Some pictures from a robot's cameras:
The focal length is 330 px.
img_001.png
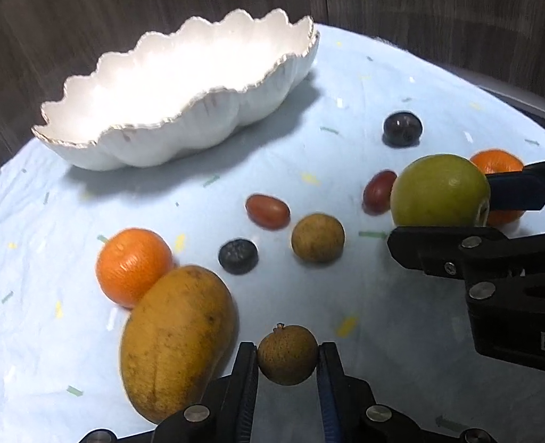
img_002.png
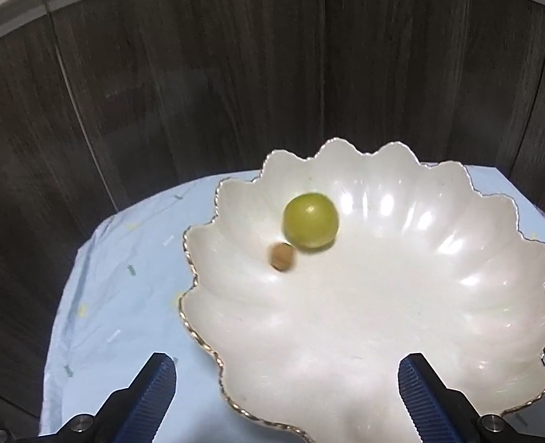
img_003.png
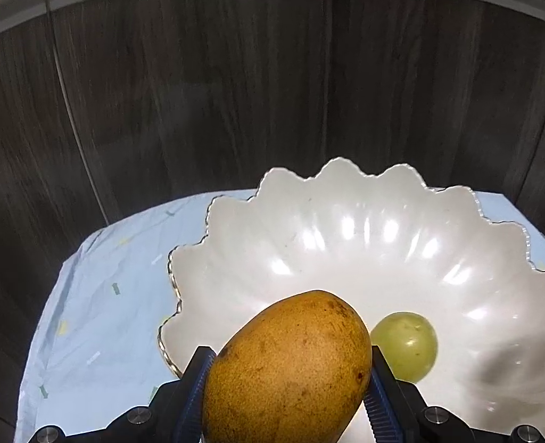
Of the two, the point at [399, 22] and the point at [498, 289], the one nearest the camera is the point at [498, 289].
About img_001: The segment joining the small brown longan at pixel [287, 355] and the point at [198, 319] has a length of 1.7 inches.
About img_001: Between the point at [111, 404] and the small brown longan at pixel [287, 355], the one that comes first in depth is the small brown longan at pixel [287, 355].
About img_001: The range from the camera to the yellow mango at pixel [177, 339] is 4.8 inches.
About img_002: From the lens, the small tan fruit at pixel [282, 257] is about 10.7 inches away.
